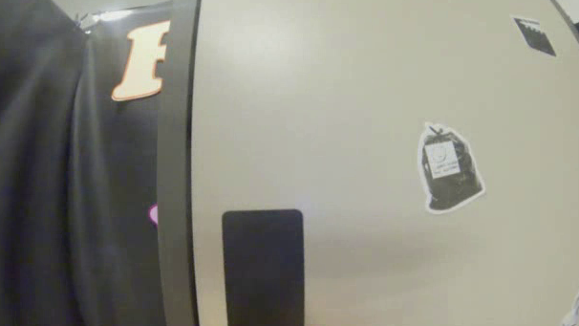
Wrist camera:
1. I'd like the distance from the camera to the spot at column 72, row 92. I need it in cm.
77.1 centimetres
2. How far away from the viewer does the spot at column 81, row 110 sit, in cm?
77.8 centimetres
3. i need the depth for the spot at column 110, row 90
I need it in cm.
79.5 centimetres
4. Less than 200 centimetres from the camera: is that where the spot at column 66, row 267 is?
yes
5. Give me the direct distance from the spot at column 100, row 100 to the spot at column 66, row 267. I need it in cm.
55.4 centimetres
